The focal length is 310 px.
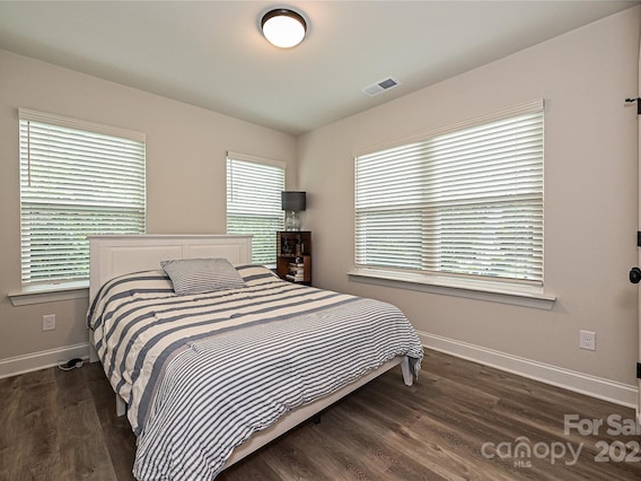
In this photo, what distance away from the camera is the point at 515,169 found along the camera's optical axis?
2.54m

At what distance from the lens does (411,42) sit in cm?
235

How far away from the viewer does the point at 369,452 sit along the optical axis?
1.64 m

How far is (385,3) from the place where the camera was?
1972 millimetres

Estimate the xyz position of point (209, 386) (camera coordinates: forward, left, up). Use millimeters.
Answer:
(1257, 445, -586)

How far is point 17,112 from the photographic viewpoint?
8.24 ft

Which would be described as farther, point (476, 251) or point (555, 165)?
point (476, 251)

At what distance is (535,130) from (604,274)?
116 cm

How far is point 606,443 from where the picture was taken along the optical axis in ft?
5.62

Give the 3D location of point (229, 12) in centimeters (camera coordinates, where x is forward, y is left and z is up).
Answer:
(205, 59, 149)

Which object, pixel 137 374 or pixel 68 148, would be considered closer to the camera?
pixel 137 374

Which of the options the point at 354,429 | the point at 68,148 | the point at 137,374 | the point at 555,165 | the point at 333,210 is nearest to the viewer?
the point at 137,374

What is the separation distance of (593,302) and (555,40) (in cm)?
192

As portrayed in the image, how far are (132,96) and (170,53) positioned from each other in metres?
0.89

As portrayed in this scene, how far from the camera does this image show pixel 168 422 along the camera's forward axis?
1.20 m

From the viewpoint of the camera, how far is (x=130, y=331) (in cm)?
174

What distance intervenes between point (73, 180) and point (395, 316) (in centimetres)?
299

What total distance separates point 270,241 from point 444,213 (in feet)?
7.52

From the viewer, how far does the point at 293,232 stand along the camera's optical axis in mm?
4210

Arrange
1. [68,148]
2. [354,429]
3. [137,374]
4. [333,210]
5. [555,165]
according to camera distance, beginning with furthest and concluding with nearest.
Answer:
[333,210]
[68,148]
[555,165]
[354,429]
[137,374]

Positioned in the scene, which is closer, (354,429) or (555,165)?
(354,429)

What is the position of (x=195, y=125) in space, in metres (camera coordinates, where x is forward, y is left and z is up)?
(3.52, 1.40, 1.29)

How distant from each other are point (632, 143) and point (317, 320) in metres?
2.31
